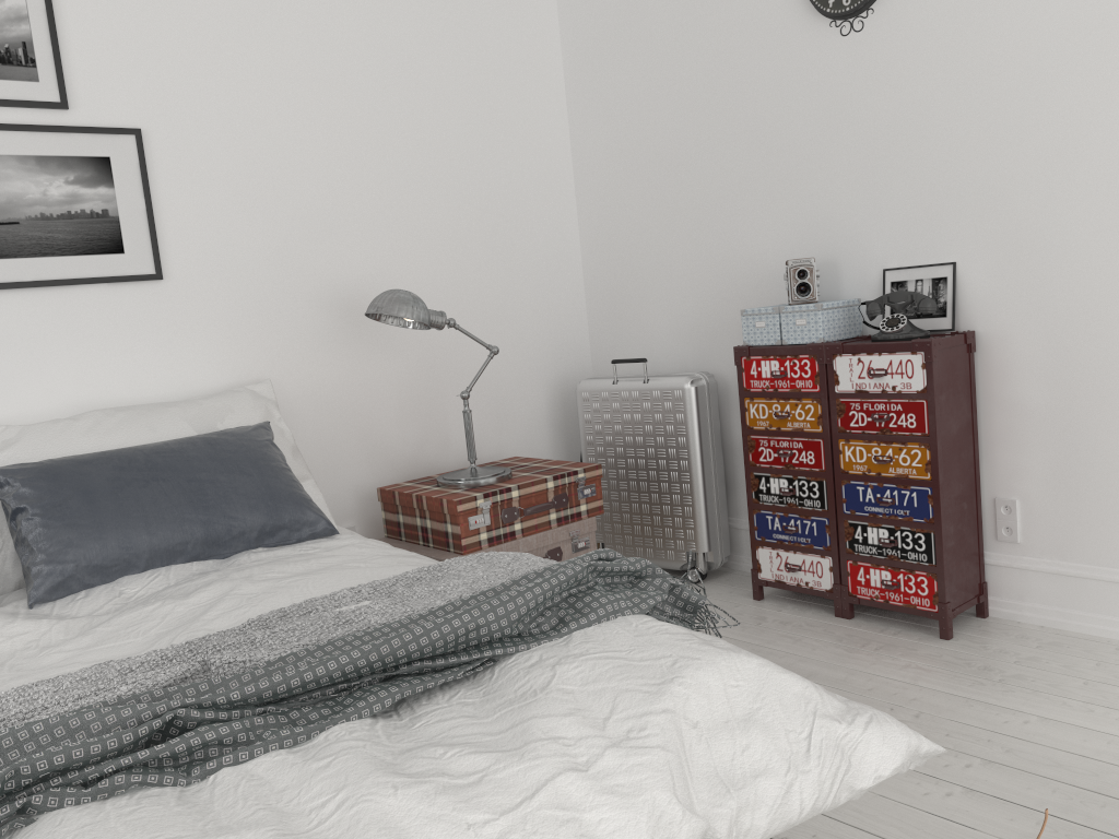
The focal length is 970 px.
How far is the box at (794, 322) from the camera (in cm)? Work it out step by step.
Edges: (741, 328), (861, 318)
True size ≈ 41.9 cm
Size in the image = √((861 − 741)² + (328 − 318)²) = 120 px
Depth = focal length × true size ÷ size in the image = 970 × 41.9 ÷ 120 = 338.7 cm
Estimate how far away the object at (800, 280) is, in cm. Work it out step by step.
Edges: (800, 258), (800, 303)
True size ≈ 15.7 cm
Size in the image = 303 − 258 = 45 px
Depth = focal length × true size ÷ size in the image = 970 × 15.7 ÷ 45 = 338.4 cm
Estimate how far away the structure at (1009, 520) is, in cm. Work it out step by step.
Edges: (1007, 498), (1007, 542)
True size ≈ 14.0 cm
Size in the image = 542 − 498 = 44 px
Depth = focal length × true size ÷ size in the image = 970 × 14.0 ÷ 44 = 308.6 cm
